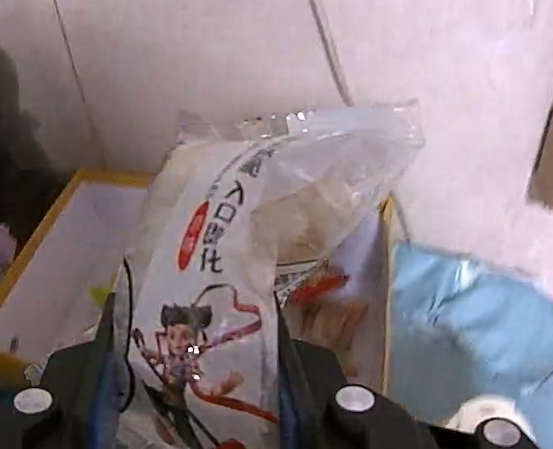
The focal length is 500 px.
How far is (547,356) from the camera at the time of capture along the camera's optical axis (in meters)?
0.434

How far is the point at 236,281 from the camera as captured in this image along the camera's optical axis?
4.21 inches

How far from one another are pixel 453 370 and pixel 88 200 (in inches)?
16.29

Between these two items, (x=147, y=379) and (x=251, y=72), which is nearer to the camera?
(x=147, y=379)

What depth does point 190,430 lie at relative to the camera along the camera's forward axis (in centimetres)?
9.7

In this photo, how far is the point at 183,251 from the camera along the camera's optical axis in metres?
0.110

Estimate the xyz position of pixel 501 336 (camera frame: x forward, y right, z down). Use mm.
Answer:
(450, 228, 113)

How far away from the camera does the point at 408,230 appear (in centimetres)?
52.2

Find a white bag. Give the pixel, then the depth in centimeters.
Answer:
(201, 300), 10.7 centimeters

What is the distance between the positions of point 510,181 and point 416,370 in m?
0.202

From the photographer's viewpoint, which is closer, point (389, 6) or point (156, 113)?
point (389, 6)

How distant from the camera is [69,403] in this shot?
0.077 meters

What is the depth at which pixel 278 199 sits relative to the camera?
112 mm

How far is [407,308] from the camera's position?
1.606 ft

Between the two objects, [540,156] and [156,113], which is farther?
[156,113]

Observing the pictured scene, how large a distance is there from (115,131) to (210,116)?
0.386ft

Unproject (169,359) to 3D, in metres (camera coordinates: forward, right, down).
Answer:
(0.104, -0.022, 0.030)

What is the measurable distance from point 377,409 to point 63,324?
466 mm
